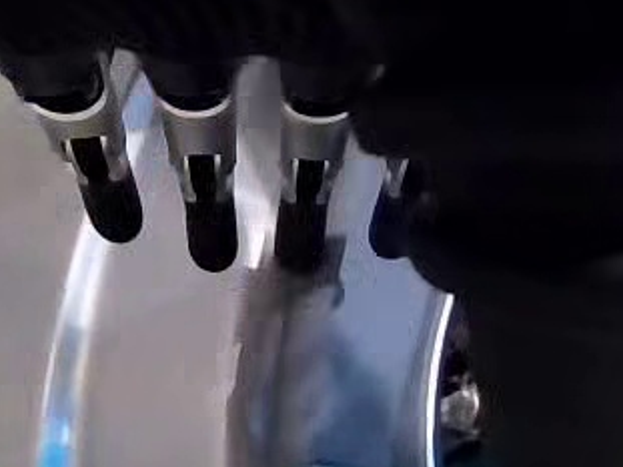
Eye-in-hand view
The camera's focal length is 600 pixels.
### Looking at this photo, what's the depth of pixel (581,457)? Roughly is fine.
Around 2 inches

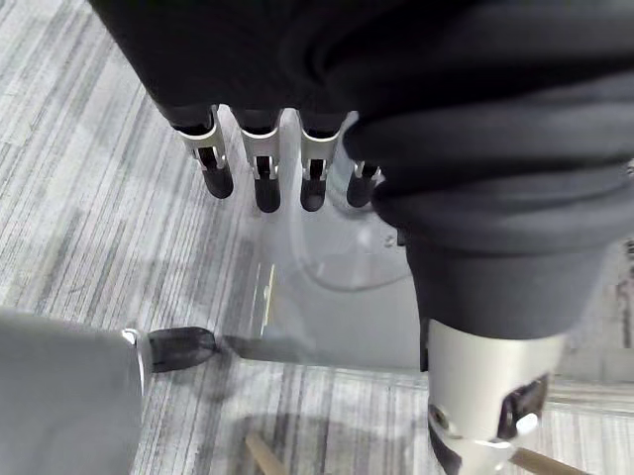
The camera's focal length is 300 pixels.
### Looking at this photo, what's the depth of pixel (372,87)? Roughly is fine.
Around 2 inches

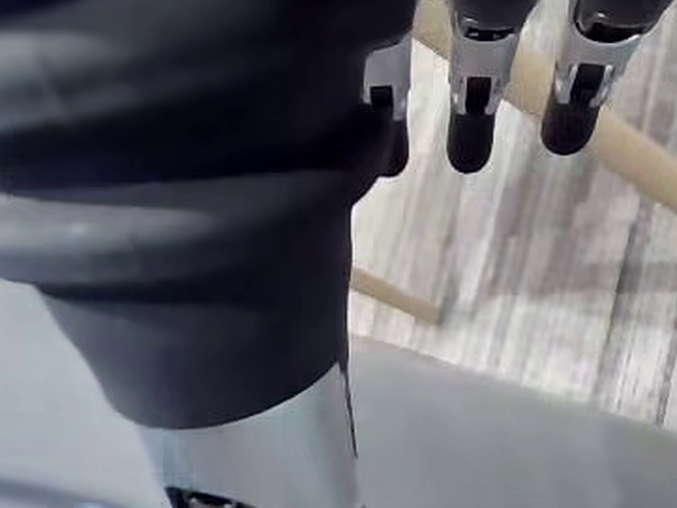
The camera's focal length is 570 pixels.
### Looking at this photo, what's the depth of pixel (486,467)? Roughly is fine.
Around 8 inches

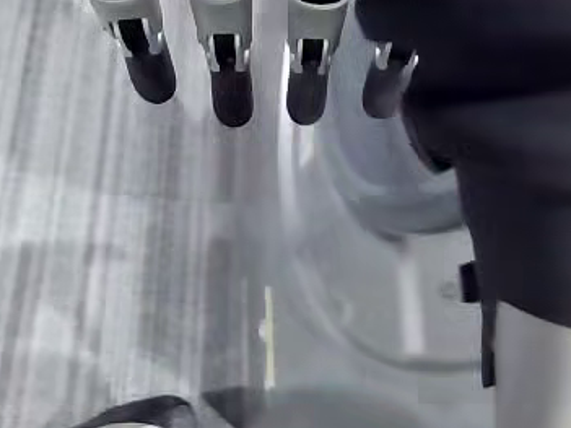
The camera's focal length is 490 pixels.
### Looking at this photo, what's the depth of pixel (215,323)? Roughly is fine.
Around 25 inches

